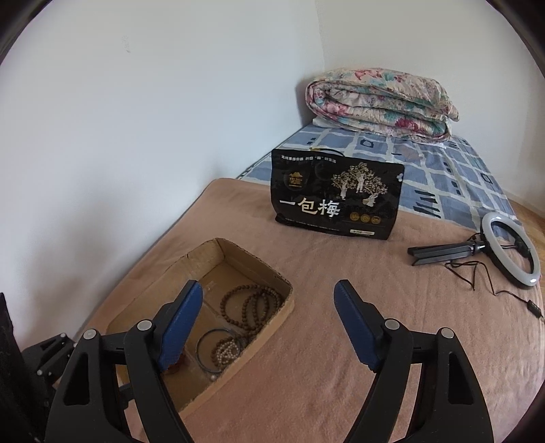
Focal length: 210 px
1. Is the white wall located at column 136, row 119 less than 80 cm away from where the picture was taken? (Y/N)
Y.
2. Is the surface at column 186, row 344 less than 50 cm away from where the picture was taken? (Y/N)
Y.
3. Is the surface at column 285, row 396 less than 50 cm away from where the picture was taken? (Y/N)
Y.
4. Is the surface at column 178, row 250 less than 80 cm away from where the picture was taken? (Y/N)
Y.
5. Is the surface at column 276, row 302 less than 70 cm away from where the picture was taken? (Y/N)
Y.
